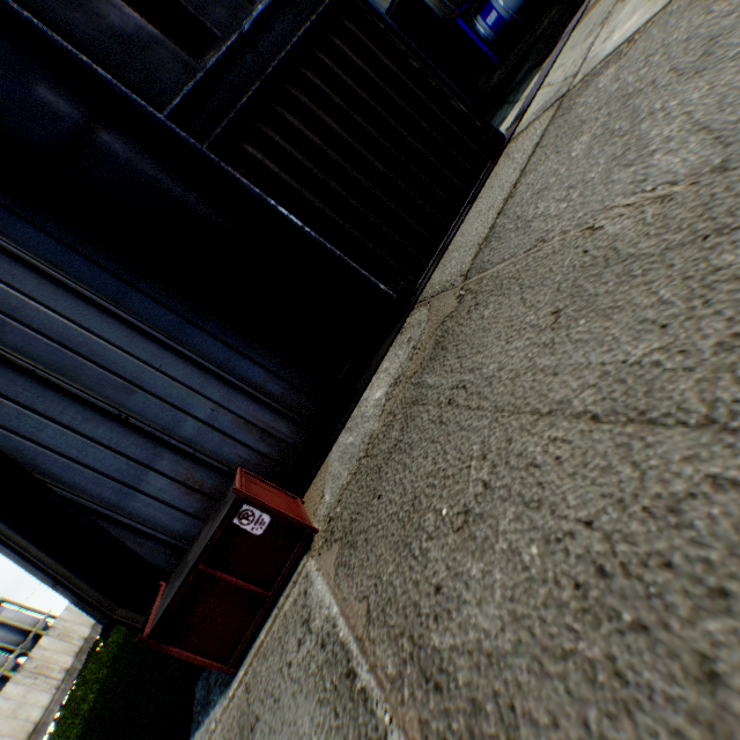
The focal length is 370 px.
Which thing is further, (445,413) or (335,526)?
(335,526)

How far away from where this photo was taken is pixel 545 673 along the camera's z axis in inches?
69.6

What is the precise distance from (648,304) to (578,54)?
798 cm

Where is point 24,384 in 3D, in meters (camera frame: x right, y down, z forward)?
(-4.85, 0.20, 5.20)

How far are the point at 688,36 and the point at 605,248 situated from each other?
3200 mm

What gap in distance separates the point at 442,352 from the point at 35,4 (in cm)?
767

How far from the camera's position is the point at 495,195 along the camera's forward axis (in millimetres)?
6707

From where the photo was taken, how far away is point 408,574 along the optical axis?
295 cm

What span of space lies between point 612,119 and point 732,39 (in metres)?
1.09

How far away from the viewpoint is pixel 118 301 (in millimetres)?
5648

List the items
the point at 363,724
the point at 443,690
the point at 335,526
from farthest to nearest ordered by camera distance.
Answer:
the point at 335,526 > the point at 363,724 > the point at 443,690

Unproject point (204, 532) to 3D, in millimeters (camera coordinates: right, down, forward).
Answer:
(-2251, 2204, 5020)

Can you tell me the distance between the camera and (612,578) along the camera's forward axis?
69.2 inches

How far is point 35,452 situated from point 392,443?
16.5 ft

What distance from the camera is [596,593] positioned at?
1778 mm

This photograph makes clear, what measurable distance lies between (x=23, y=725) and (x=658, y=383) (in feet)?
122

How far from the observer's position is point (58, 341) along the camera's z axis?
5.36 metres

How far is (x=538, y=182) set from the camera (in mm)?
5367

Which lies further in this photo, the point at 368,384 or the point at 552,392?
the point at 368,384

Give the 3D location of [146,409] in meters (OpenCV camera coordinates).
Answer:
(-3.45, 0.62, 5.71)

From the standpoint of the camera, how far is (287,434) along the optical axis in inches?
253

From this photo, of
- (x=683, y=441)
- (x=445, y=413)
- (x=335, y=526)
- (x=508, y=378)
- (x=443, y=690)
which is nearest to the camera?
(x=683, y=441)

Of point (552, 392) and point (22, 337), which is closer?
point (552, 392)
